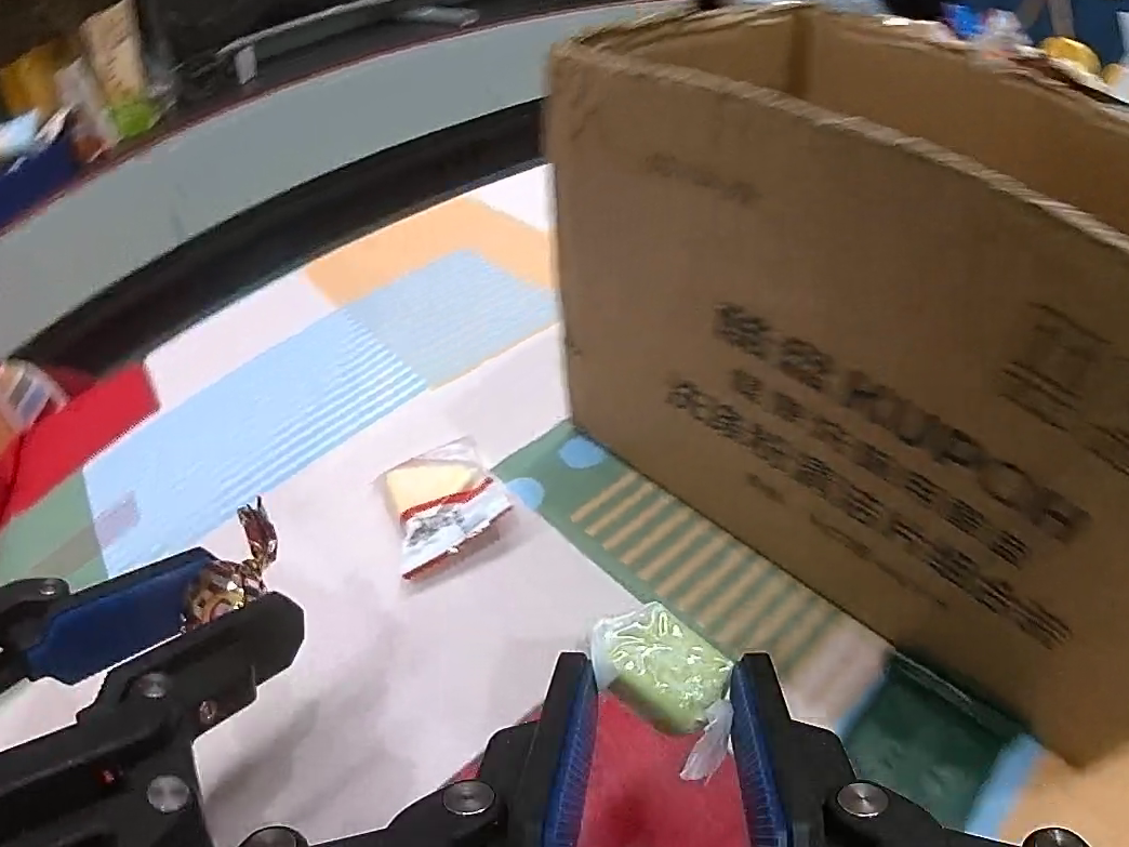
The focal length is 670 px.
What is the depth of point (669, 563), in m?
0.226
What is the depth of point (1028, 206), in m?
0.096
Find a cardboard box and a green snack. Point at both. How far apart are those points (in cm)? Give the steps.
Cardboard box: at (938, 326), depth ≈ 12.5 cm
Green snack: at (650, 658), depth ≈ 12.1 cm
Offset in the image plane ≈ 8.7 cm
Depth offset = 12.5 − 12.1 = 0.4 cm
Straight-line distance = √(offset in the image plane² + depth offset²) = √(8.7² + 0.4²) = 8.7 cm
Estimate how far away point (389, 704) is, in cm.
18.6
